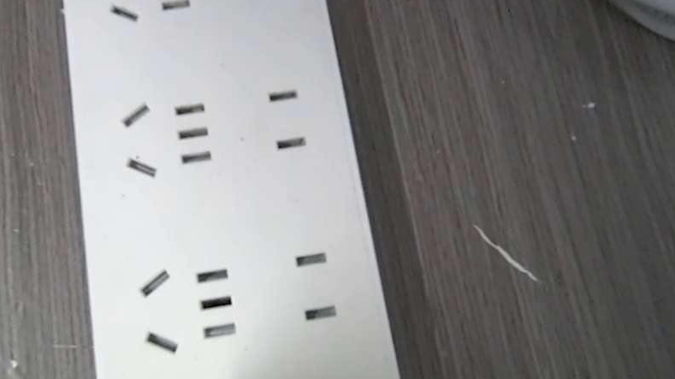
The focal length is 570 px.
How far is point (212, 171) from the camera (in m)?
0.146
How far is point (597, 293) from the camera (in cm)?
17.1
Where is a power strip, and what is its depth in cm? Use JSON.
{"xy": [232, 262], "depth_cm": 14.1}
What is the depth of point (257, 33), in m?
0.156
